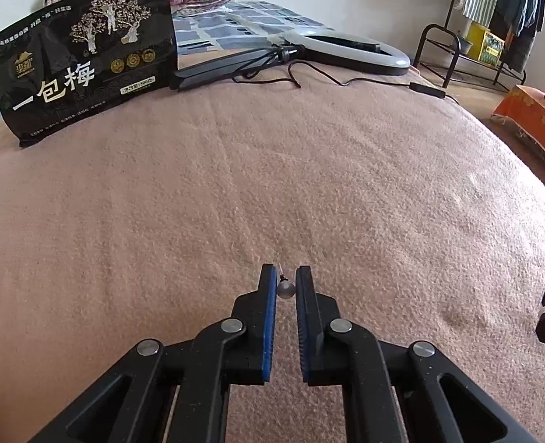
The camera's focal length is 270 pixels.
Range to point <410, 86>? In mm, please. 357 millimeters
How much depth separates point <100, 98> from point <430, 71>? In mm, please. 1231 millimeters
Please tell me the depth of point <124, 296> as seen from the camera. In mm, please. 132 millimeters
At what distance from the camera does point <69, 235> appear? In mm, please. 152 millimeters
